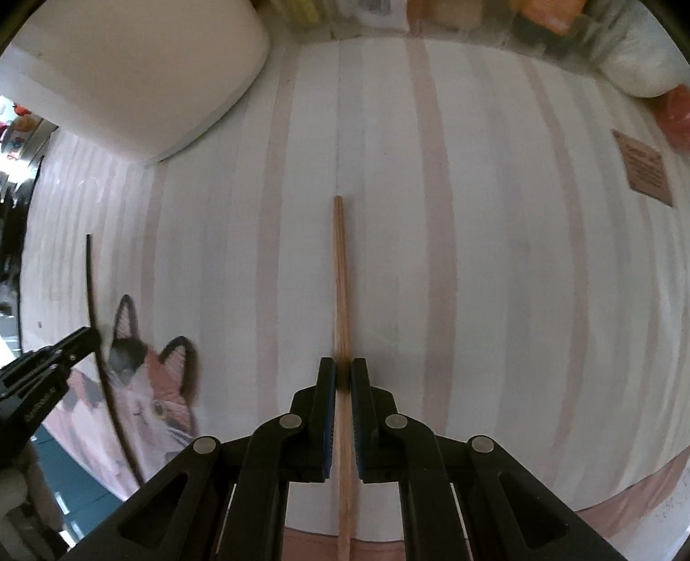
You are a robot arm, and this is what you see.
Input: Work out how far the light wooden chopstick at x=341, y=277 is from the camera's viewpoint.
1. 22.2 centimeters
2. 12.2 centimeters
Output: 2
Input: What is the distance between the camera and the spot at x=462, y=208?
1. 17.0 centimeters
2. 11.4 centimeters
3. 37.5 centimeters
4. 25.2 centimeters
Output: 2
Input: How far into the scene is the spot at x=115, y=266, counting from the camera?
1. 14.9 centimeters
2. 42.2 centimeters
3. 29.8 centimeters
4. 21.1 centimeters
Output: 1
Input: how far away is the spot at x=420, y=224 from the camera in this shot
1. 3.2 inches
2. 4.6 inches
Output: 2
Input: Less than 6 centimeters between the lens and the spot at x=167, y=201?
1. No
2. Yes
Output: 1
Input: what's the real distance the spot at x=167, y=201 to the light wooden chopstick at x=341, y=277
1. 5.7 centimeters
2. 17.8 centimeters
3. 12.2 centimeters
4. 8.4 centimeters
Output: 3
